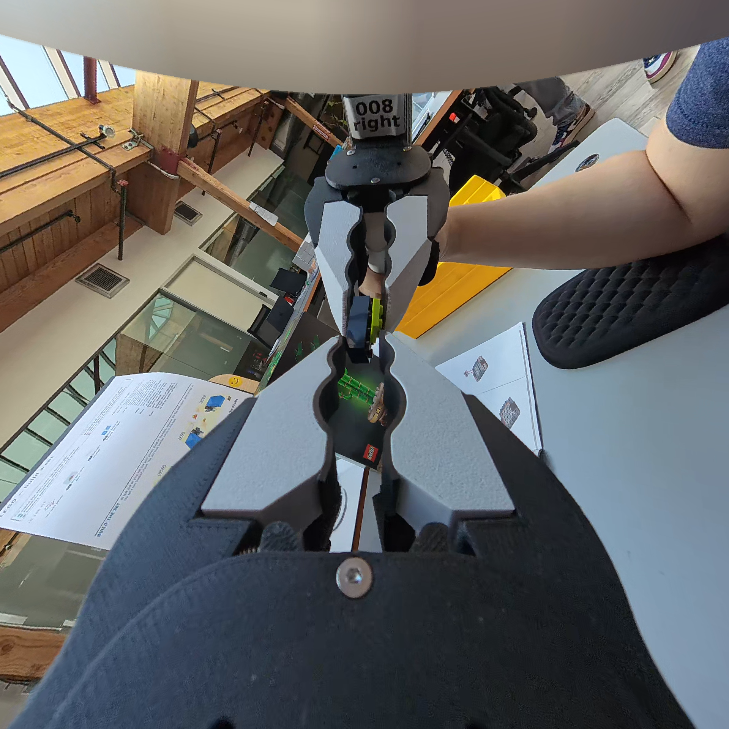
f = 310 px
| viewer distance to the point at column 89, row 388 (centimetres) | 373 |
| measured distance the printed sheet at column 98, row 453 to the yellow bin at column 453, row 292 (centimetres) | 66 |
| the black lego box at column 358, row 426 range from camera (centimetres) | 53 |
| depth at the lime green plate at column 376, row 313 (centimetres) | 15 |
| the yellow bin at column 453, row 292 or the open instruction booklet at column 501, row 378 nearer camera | open instruction booklet |
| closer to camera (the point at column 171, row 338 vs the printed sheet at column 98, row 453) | printed sheet at column 98, row 453 |
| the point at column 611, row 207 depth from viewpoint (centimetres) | 28 |
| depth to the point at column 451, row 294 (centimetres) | 59 |
